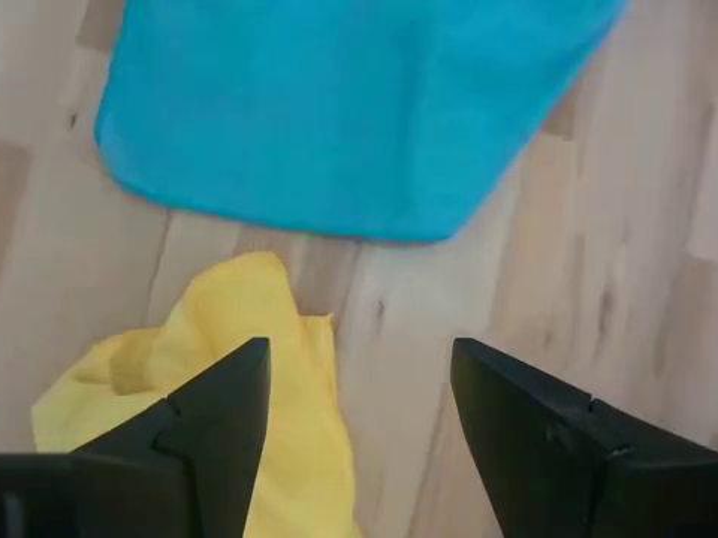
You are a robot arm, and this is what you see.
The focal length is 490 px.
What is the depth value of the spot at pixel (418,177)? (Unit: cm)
32.5
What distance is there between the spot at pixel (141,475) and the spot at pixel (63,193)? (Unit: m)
0.306
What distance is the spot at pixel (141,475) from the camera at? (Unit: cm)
4.4
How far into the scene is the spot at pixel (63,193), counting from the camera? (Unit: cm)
29.1
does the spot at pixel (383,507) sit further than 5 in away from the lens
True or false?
True
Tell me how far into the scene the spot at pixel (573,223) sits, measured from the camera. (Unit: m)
0.351
